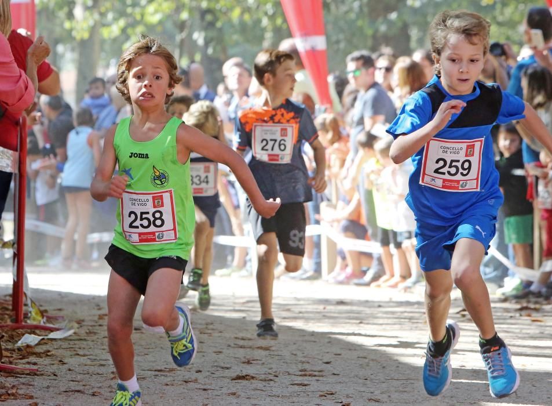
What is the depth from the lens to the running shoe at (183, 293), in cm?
1585.4
